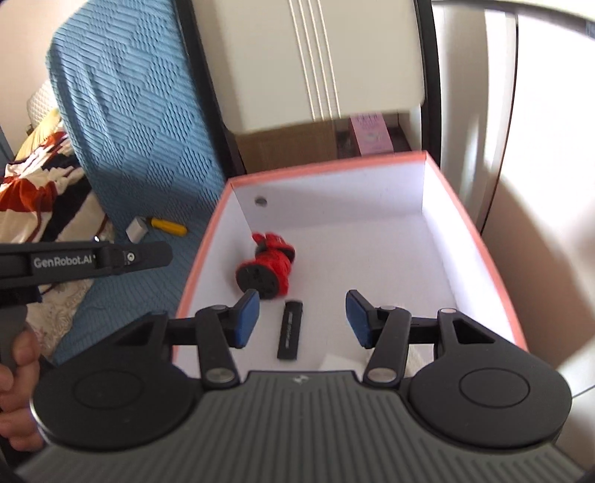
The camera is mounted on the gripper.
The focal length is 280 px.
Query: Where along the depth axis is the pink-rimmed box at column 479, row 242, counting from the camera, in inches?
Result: 10
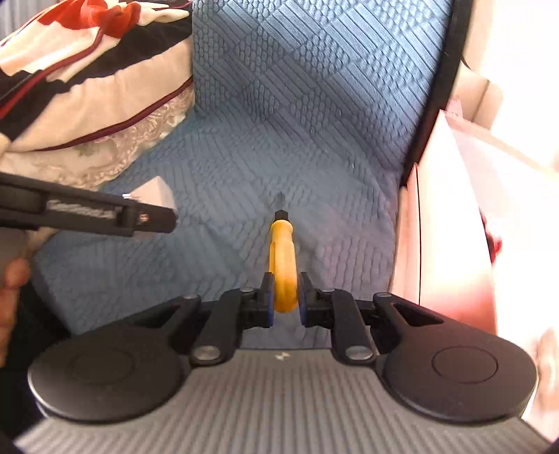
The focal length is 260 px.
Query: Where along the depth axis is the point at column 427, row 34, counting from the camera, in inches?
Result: 8
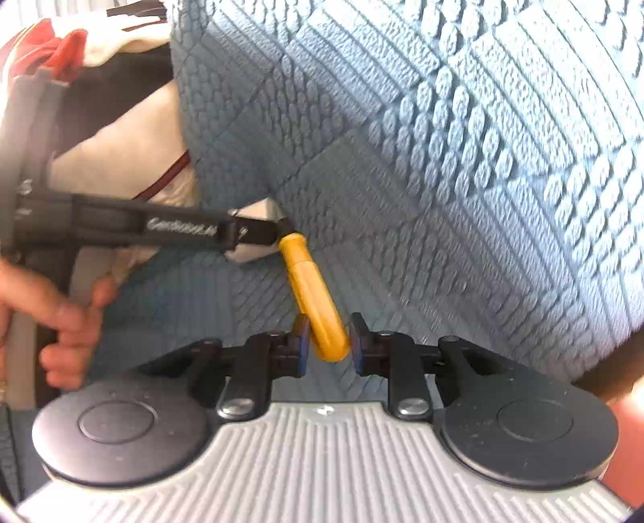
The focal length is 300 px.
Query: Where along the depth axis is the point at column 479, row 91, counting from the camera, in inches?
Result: 4
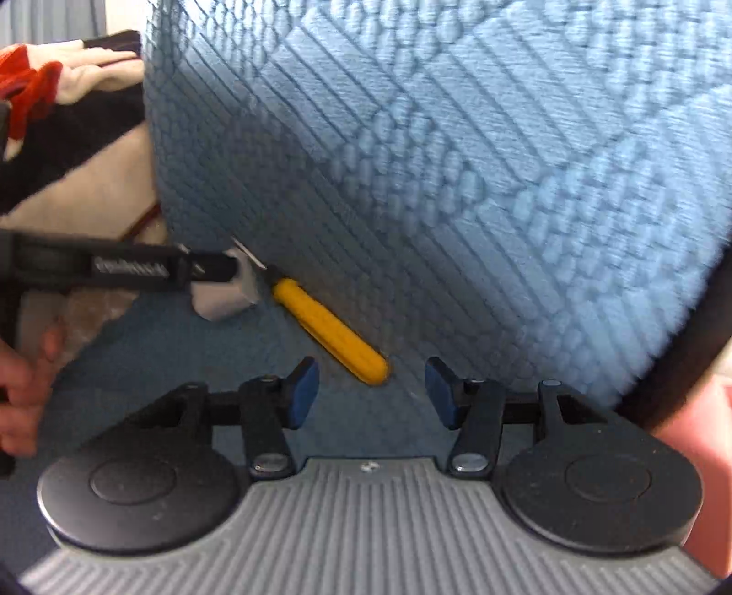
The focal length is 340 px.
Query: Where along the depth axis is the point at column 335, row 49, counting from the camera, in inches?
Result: 5
